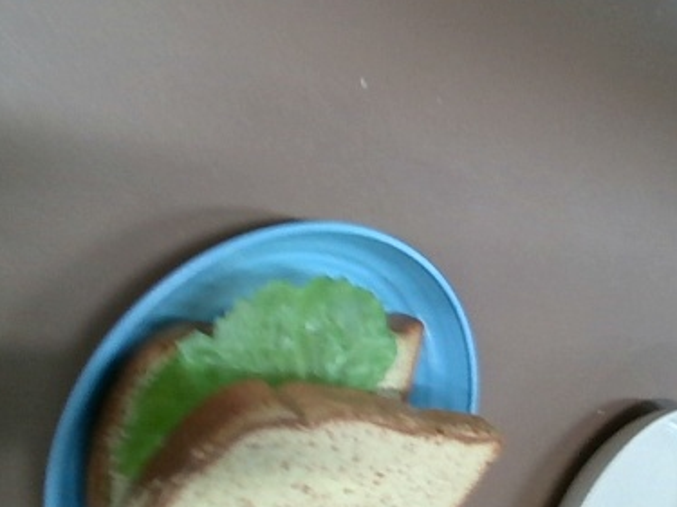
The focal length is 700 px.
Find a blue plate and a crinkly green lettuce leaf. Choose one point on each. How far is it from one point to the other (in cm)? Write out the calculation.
Blue plate: at (300, 249), depth: about 29.0 cm
Crinkly green lettuce leaf: at (320, 331), depth: about 27.7 cm
Offset across the image: about 3.4 cm
Depth offset = 29.0 - 27.7 = 1.3 cm
Distance = sqrt(offset across the image^2 + depth offset^2) = sqrt(3.4^2 + 1.3^2) = 3.6 cm
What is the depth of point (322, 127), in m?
0.292
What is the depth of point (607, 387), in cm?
45.3
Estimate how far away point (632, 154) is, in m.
0.408
